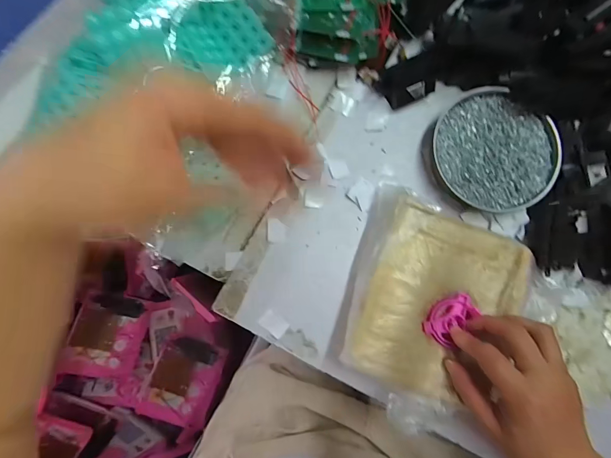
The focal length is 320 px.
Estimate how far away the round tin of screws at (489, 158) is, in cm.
36.2
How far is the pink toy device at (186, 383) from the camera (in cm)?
68.8
